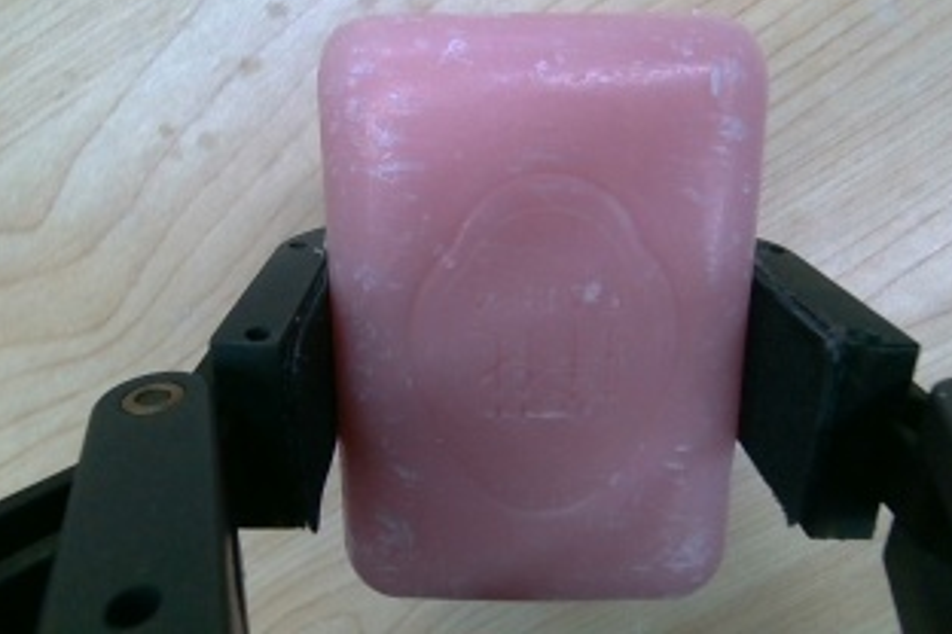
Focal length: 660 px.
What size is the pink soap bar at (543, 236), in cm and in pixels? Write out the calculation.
Real span ≈ 6.9 cm
Endpoints: (543, 16), (543, 595)
Apparent span = 595 - 16 = 579 px
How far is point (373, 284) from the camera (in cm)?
7.4
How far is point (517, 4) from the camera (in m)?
0.128
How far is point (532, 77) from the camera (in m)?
0.069
